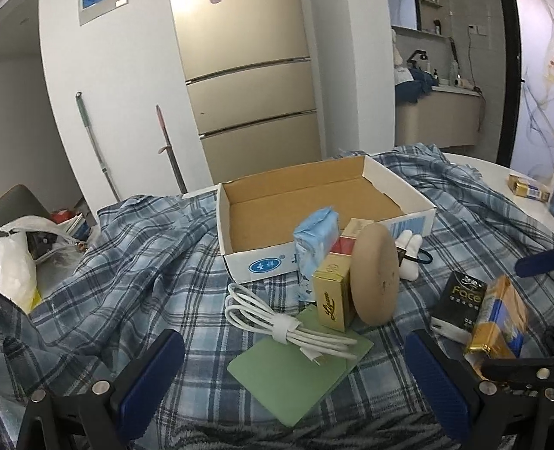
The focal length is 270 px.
Q1. I'd like to know which is nearer the camera: the point at (254, 212) or the point at (308, 367).
A1. point at (308, 367)

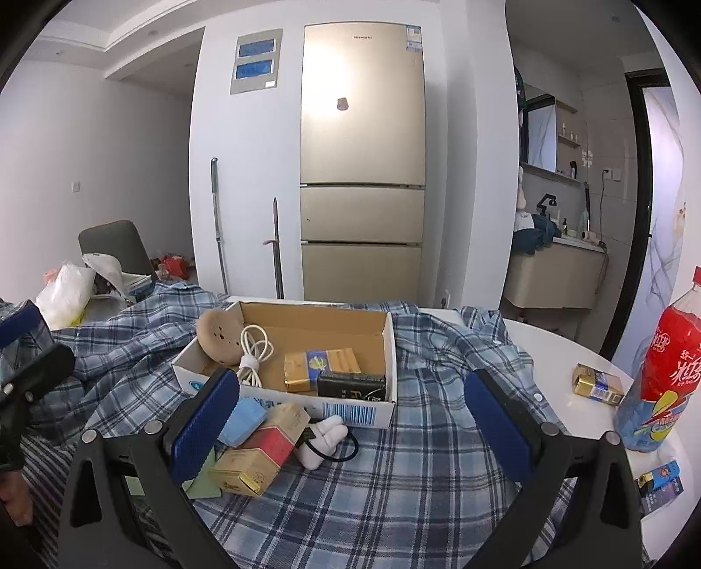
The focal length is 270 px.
Q2. I'd like to know which is nearer the camera: the point at (223, 381) or the point at (240, 511).
A2. point at (223, 381)

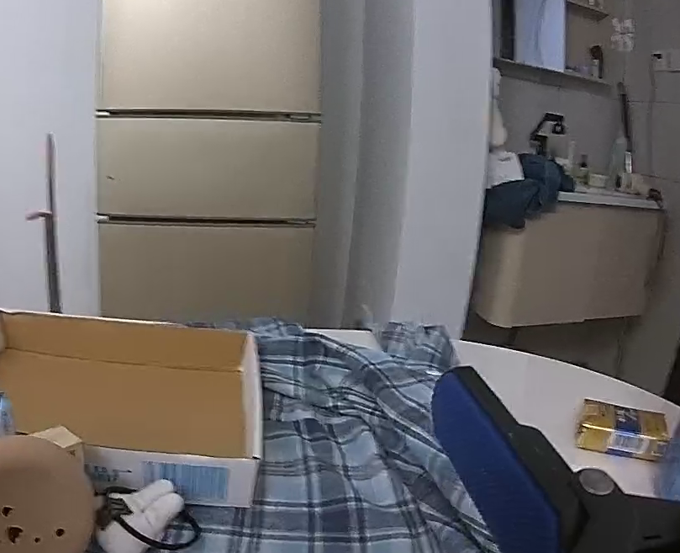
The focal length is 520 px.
Q3. I'd like to know which is nearer the camera: the point at (92, 325) or the point at (135, 143).
A3. point at (92, 325)

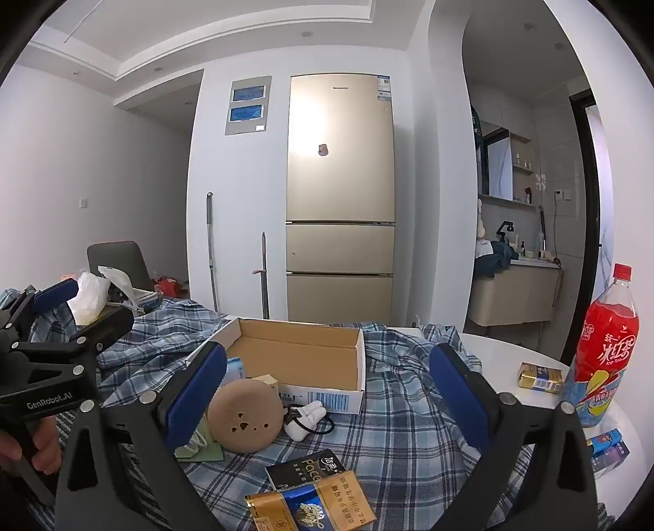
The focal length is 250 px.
Q4. I'd like to know which is nearer the camera: the point at (167, 259) or the point at (200, 214).
A4. point at (200, 214)

